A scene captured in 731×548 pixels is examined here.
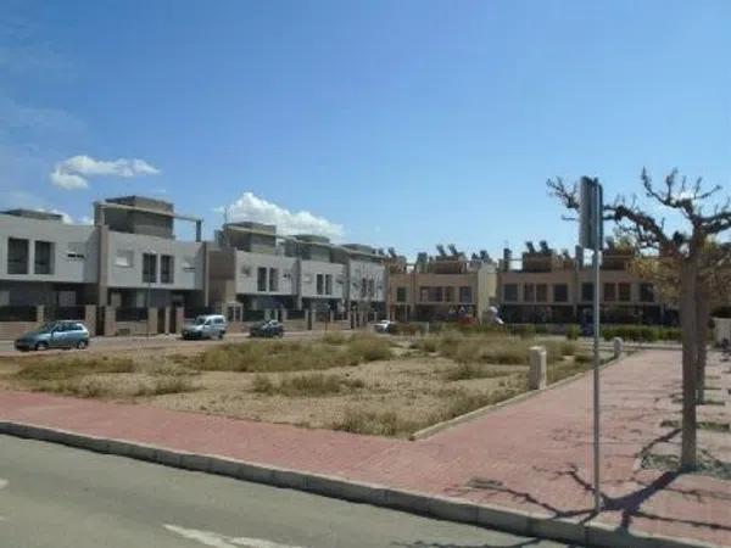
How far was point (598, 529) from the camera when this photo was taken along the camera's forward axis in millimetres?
7418

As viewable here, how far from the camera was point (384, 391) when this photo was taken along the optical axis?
2023cm

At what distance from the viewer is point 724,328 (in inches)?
2135

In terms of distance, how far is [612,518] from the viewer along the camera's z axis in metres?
7.73

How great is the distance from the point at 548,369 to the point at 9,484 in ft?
69.3

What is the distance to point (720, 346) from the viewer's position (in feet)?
171

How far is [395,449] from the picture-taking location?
36.6 ft

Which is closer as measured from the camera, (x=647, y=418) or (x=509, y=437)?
(x=509, y=437)

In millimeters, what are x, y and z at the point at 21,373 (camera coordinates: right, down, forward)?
(-10094, 2912, 25188)

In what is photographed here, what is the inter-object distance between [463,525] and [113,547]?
315 centimetres

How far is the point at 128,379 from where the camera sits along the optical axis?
23.2 meters

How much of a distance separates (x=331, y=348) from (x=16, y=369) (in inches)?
582

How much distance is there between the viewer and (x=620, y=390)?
850 inches

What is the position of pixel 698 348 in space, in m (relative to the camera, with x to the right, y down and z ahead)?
(6.87, 1.55, 17.72)

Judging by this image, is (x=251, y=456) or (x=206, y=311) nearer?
(x=251, y=456)

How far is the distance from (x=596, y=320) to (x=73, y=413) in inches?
395

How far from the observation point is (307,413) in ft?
50.8

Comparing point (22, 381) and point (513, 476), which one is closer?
point (513, 476)

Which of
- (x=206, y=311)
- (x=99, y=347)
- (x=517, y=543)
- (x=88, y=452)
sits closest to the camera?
(x=517, y=543)

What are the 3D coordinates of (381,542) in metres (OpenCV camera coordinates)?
(0.14, 2.27, 7.27)

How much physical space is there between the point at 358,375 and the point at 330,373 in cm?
103

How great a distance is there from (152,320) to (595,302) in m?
64.2

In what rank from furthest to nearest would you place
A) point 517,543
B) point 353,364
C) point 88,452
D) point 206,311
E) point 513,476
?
point 206,311, point 353,364, point 88,452, point 513,476, point 517,543
